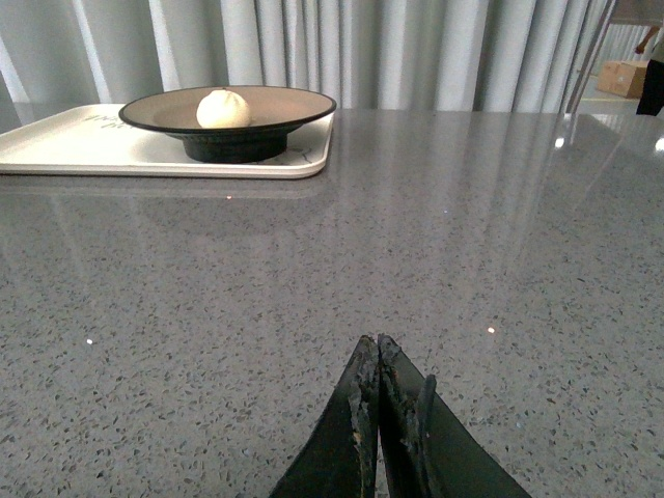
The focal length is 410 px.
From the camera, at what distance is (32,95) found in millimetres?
705

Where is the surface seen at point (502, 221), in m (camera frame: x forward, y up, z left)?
(0.325, 0.026, -0.134)

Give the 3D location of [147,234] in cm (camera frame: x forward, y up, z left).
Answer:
(30.3, 1.4, 13.6)

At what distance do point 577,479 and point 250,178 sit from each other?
13.42 inches

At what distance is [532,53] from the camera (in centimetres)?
63.1

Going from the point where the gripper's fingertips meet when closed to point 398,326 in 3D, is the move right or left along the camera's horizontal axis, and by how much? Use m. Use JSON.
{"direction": "right", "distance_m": 0.027}

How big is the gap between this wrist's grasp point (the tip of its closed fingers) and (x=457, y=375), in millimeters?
105

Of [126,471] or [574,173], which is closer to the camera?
[126,471]

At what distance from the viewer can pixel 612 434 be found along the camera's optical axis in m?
0.161

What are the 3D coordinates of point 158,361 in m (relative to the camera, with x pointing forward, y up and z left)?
(0.193, -0.051, 0.082)

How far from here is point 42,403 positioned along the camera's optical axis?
173 millimetres

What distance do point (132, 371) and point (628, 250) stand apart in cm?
31.8

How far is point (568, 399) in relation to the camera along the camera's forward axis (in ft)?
0.574

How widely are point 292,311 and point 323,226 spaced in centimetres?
10.4

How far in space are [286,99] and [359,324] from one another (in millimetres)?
393

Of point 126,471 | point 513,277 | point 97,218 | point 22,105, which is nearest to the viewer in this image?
point 126,471

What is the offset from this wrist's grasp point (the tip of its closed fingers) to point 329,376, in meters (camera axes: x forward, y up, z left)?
(0.086, -0.033, 0.009)

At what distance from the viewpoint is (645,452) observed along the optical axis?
0.155 m

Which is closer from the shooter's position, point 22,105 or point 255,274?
point 255,274

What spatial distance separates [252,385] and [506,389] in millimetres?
112

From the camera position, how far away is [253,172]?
1.286 feet

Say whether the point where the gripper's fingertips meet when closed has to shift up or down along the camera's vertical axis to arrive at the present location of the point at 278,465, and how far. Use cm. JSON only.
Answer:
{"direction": "down", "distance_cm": 5.4}

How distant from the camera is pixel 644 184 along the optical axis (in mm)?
397

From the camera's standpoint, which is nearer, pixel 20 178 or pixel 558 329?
pixel 558 329

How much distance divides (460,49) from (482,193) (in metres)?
0.377

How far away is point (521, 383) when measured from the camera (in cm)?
18.3

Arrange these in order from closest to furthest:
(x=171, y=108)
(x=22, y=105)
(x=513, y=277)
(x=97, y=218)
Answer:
1. (x=513, y=277)
2. (x=97, y=218)
3. (x=171, y=108)
4. (x=22, y=105)
